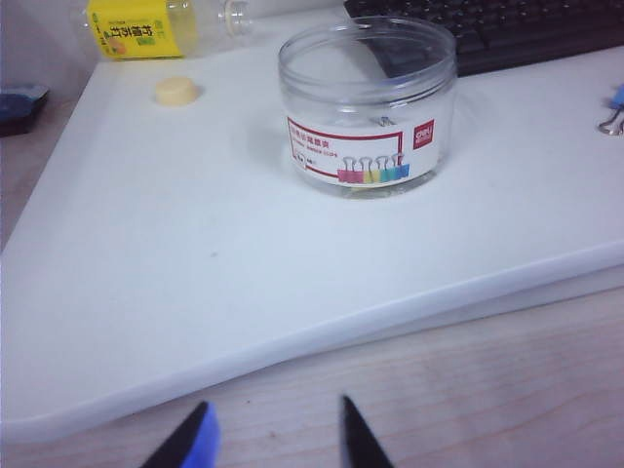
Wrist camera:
Q: The distance from the gripper fingertips to the small round yellowish cap is what?
A: 334 mm
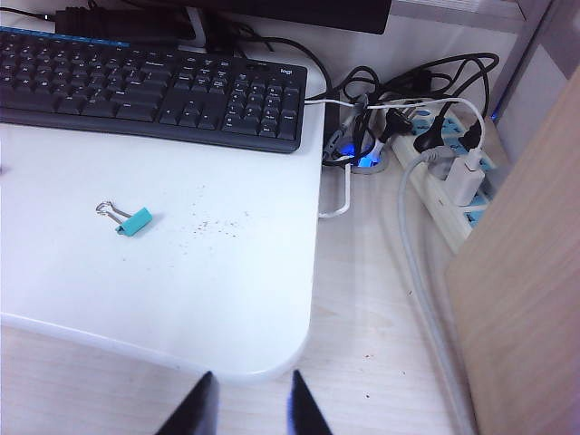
Q: The distance from the gripper fingertips to the teal clip is what?
A: 273 mm
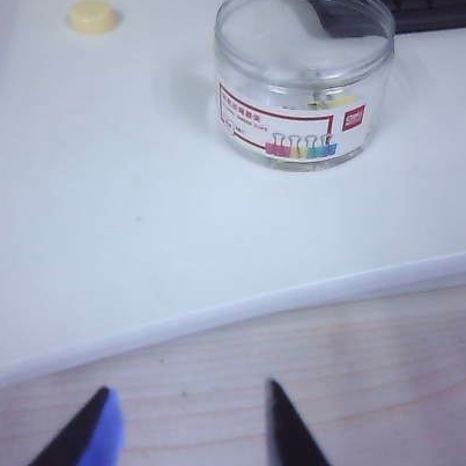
Q: The distance from the gripper fingertips to the small round yellowish cap is what?
A: 367 mm
